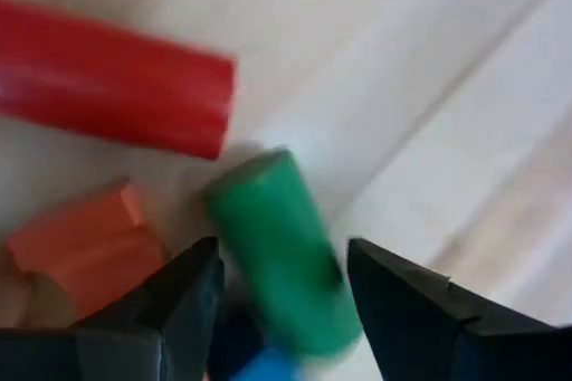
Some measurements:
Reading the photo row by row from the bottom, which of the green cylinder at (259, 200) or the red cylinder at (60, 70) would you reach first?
The green cylinder
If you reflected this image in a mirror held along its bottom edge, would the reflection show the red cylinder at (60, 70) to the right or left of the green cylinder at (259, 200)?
Left
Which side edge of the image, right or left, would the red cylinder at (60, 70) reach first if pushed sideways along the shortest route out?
Left
